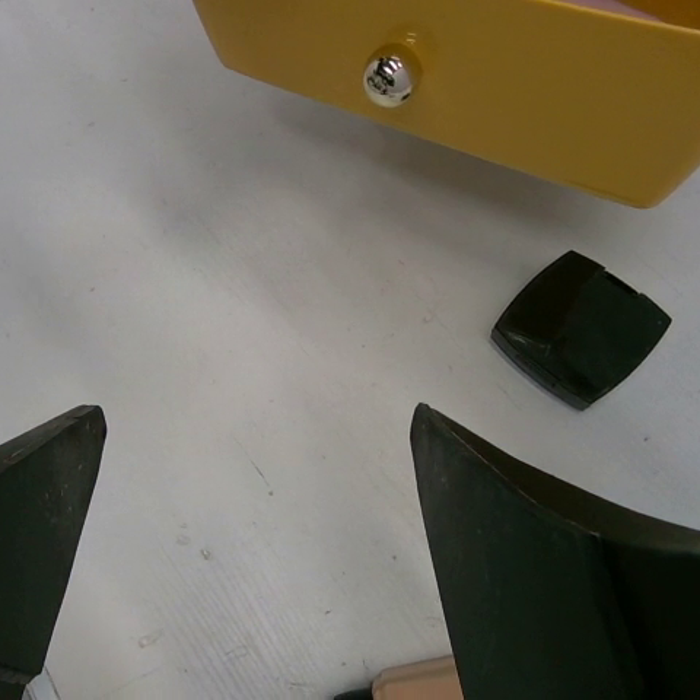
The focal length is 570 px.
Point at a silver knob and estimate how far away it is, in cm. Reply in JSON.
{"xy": [388, 79], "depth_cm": 22.1}
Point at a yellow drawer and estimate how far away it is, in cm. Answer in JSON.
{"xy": [608, 105], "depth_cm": 19.7}
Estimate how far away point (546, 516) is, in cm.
8.0
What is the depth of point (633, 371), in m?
0.296
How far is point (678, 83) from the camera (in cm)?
18.2
